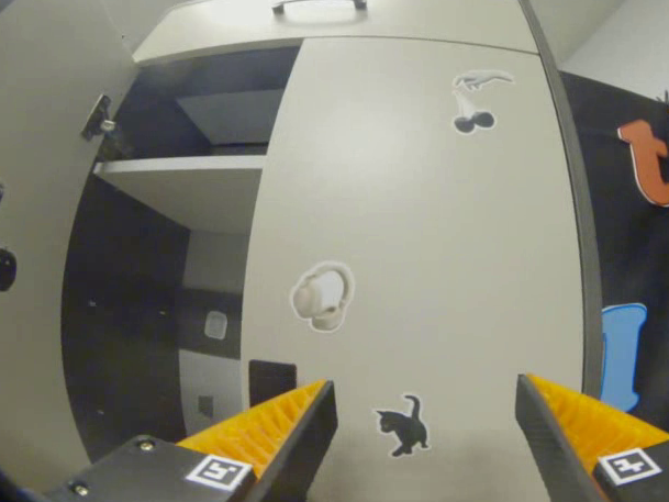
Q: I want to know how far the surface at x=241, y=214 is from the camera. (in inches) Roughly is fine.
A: 18 inches
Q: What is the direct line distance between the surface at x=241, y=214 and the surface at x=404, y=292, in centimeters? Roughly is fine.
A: 28 centimeters
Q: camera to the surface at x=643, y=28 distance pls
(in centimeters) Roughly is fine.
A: 78 centimeters
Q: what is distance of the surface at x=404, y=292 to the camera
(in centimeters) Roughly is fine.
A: 24 centimeters
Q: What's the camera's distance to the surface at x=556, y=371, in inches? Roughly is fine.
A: 8 inches
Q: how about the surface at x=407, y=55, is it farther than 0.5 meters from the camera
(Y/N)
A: N
